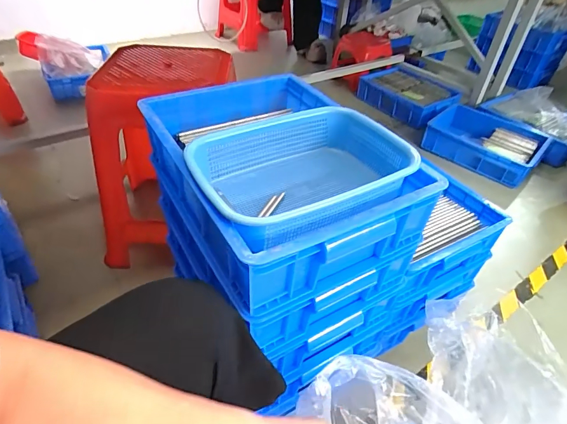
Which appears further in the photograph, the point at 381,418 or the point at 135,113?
the point at 135,113

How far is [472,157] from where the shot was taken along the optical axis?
1.442 meters

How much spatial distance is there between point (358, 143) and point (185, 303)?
1.177 ft

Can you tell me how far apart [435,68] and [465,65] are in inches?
13.25

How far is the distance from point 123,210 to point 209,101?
1.243ft

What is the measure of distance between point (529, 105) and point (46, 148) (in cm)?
193.4

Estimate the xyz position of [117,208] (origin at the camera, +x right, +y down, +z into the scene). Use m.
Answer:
(-0.394, -0.008, 0.893)

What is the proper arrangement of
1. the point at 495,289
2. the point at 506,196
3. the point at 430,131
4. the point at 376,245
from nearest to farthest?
the point at 376,245
the point at 495,289
the point at 506,196
the point at 430,131

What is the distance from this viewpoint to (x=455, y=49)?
2418mm

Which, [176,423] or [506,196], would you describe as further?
[506,196]

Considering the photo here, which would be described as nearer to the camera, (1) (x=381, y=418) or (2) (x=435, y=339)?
(1) (x=381, y=418)

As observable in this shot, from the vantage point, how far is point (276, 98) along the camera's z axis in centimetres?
73.0

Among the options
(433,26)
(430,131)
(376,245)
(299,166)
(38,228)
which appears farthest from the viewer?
(433,26)

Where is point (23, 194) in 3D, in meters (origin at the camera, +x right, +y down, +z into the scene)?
(-0.903, -0.061, 1.306)

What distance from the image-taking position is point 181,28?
2179 mm

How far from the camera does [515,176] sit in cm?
137.8

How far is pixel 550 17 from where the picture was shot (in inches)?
80.89

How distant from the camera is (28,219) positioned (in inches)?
47.45

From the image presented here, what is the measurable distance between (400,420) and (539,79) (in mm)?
2233

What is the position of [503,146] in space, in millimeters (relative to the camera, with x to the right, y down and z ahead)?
(876, -262, 1501)

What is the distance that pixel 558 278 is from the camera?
103.1cm

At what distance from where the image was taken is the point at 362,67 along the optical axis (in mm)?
1958

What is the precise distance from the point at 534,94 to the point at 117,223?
1817mm
